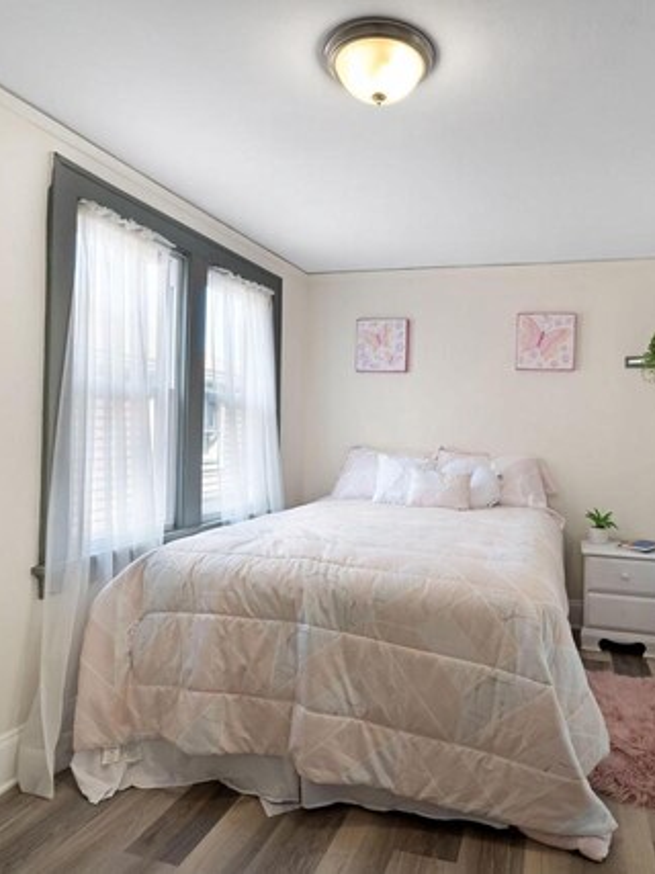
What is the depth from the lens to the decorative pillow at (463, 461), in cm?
352.3
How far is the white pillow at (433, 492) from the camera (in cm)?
320.5
